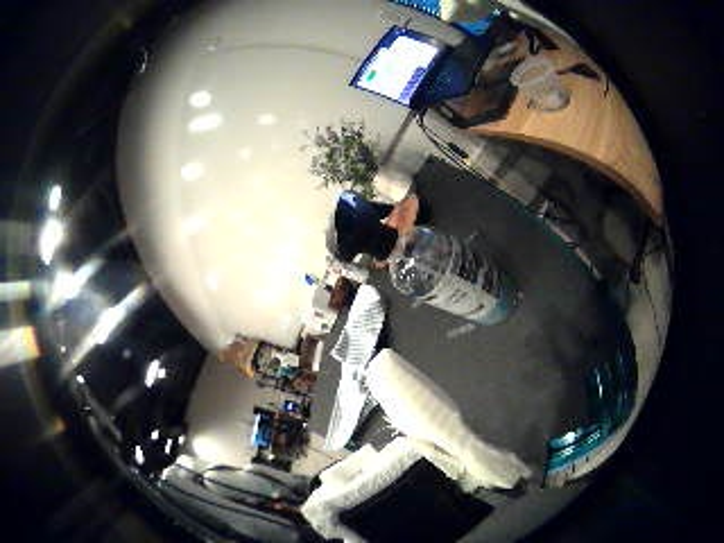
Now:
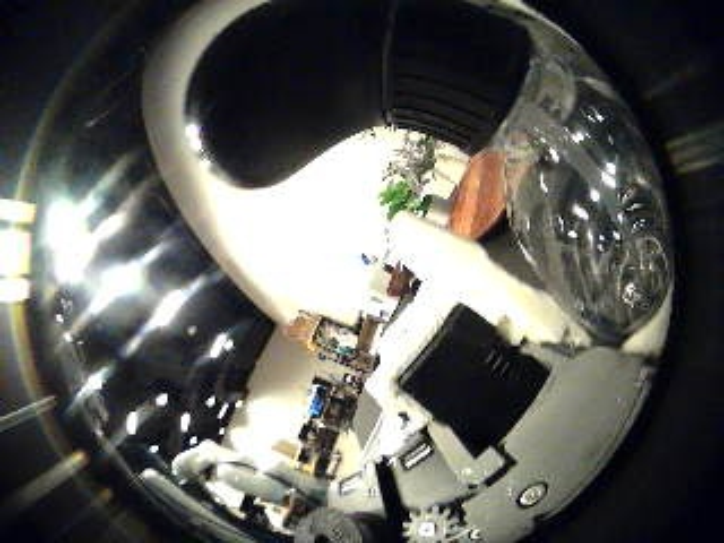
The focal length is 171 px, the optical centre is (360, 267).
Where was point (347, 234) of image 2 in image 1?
[290, 257]
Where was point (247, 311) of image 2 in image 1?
[178, 336]
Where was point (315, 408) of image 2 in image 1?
[262, 438]
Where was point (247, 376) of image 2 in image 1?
[184, 410]
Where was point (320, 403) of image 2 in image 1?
[266, 433]
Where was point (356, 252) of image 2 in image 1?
[296, 269]
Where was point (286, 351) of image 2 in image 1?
[222, 381]
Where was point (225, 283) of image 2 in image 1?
[156, 303]
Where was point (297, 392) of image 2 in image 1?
[238, 424]
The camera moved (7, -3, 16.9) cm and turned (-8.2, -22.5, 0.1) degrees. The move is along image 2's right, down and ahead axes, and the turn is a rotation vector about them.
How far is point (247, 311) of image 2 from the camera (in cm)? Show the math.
In image 1: (178, 336)
Lens distortion: too large to triangulate
Depth: about 427.1 cm
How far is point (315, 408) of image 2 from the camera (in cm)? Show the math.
In image 1: (262, 438)
Lens distortion: too large to triangulate
Depth: about 368.2 cm
